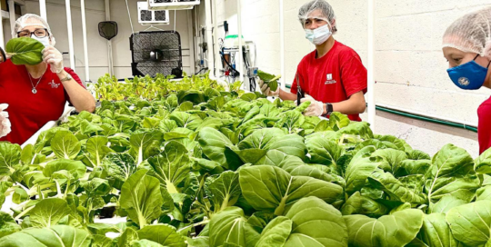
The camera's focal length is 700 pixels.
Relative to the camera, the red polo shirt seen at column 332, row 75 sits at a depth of 12 ft.
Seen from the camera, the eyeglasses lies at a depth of 11 ft.
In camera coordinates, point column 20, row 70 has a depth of 11 ft.
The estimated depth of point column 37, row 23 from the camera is 11 ft.
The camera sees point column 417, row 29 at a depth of 11 ft.
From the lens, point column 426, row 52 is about 11 ft away.
